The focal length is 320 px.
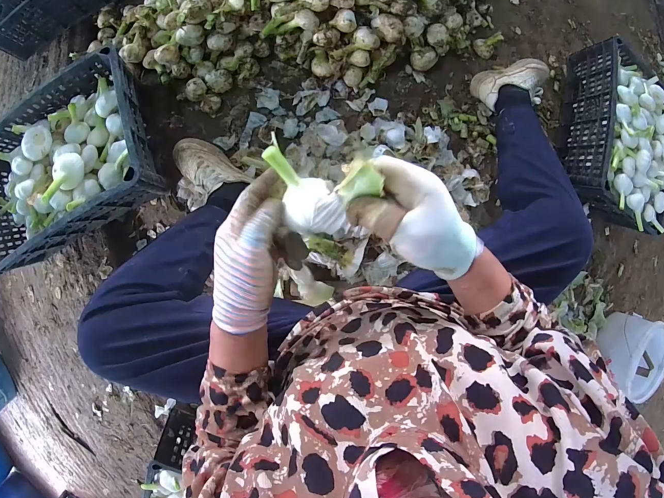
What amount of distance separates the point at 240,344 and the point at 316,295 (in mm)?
376

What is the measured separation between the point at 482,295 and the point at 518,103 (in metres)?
0.53

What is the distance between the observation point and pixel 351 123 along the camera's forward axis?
25.60 inches

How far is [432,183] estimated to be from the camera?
0.828 feet

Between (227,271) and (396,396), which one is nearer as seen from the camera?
(396,396)

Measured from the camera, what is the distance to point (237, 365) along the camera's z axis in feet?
0.97

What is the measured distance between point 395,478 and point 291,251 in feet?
0.77

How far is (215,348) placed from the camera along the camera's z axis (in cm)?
29.8

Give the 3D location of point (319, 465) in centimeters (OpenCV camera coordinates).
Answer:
(-0.9, 15.8, 19.2)

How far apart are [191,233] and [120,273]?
139mm

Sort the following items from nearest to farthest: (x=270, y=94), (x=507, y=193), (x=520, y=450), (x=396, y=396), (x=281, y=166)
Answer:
(x=520, y=450) → (x=396, y=396) → (x=281, y=166) → (x=507, y=193) → (x=270, y=94)

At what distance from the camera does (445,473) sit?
14.9 cm

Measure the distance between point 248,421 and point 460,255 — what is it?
0.28m

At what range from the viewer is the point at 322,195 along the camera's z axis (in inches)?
10.75

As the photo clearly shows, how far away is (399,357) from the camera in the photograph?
0.26m

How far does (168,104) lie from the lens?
0.60 m

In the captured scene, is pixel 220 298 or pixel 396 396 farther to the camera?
pixel 220 298

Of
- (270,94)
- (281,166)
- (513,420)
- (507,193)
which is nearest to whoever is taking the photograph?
(513,420)

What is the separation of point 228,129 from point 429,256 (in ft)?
1.86

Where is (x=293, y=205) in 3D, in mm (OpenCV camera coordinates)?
(-35, -40, 284)

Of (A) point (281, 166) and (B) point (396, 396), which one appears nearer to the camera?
(B) point (396, 396)

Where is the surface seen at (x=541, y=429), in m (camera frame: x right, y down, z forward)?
(0.147, 0.121, 0.156)

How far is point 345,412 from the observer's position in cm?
23.2
